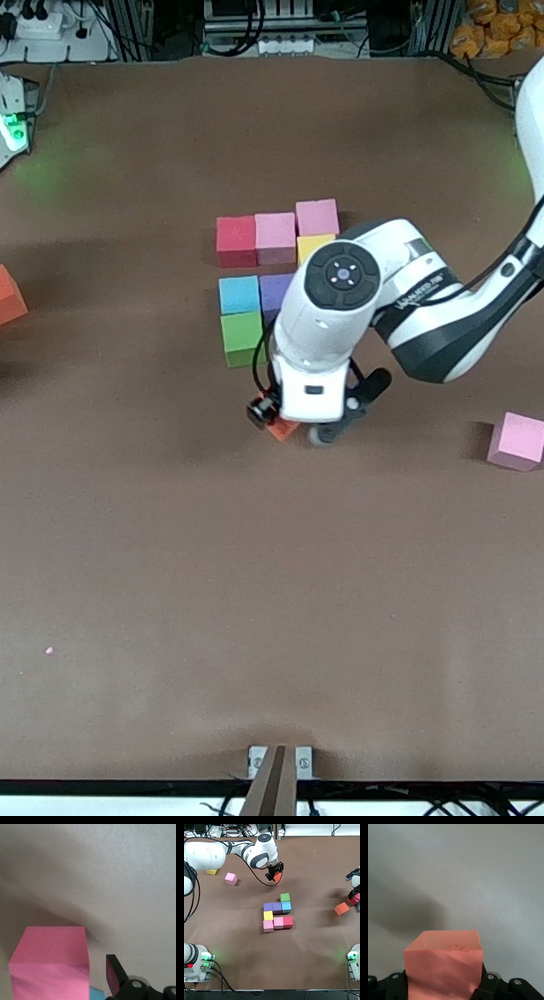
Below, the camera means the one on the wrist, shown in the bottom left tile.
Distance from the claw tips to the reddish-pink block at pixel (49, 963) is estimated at 0.039 metres.
